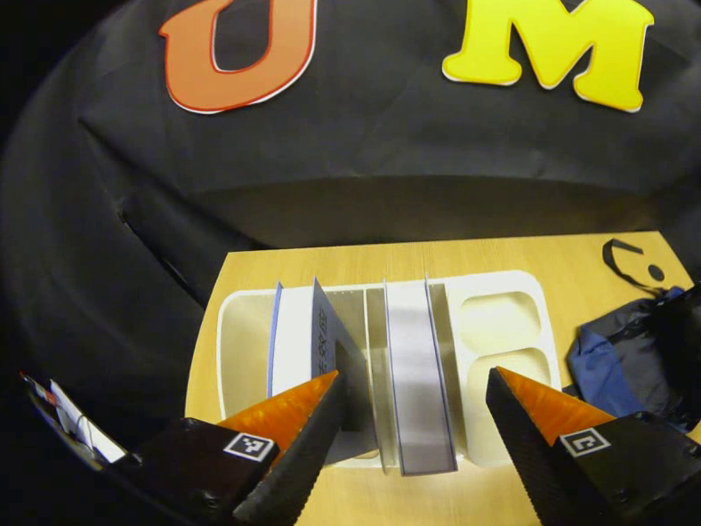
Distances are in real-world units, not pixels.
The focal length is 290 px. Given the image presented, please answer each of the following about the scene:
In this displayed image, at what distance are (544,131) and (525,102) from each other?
6.8 cm

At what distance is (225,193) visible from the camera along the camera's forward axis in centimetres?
54.2

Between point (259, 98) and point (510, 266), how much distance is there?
1.779 feet

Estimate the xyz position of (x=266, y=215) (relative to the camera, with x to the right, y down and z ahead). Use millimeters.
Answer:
(-185, -111, 583)

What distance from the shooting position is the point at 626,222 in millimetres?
405

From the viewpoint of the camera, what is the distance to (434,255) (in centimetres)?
48.9

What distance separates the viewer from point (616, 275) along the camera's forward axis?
369 mm

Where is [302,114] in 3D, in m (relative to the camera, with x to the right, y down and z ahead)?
(-0.092, -0.268, 0.396)

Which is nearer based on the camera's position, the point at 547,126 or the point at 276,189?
the point at 547,126

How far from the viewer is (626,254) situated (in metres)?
0.396

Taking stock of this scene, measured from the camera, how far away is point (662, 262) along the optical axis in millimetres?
348

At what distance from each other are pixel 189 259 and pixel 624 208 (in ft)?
3.677

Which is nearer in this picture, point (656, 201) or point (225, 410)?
point (225, 410)

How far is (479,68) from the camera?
0.282 meters

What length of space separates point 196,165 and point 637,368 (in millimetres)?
908

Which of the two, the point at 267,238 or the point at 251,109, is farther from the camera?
the point at 267,238

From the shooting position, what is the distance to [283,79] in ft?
1.119

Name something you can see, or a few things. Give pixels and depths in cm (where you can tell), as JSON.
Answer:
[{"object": "schoolbag", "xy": [671, 343]}, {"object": "loose black strap", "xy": [609, 256], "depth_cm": 39.8}]
